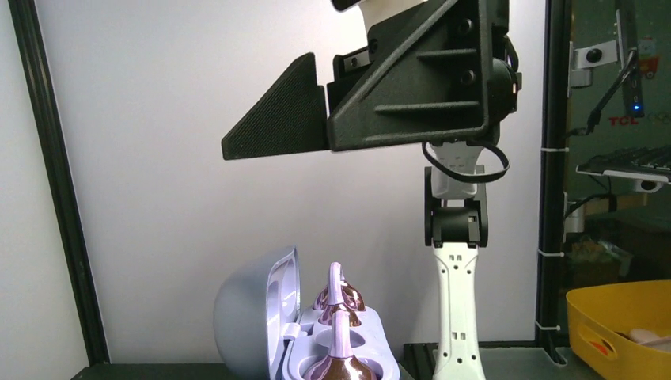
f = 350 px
[request] Could you tell me how far apart pixel (x=55, y=256) and the yellow bin seen at (x=625, y=325) really are?
[reply] It comes to 122.0cm.
[request] Pixel (x=514, y=293) and pixel (x=511, y=178): distance?
[reply] Roughly 24.5cm.
[request] Estimate the true distance between pixel (x=574, y=36) and pixel (x=398, y=294).
[reply] My estimate is 59.4cm.
[request] Say how far pixel (x=469, y=234) is from pixel (x=123, y=138).
[reply] Around 71.5cm.
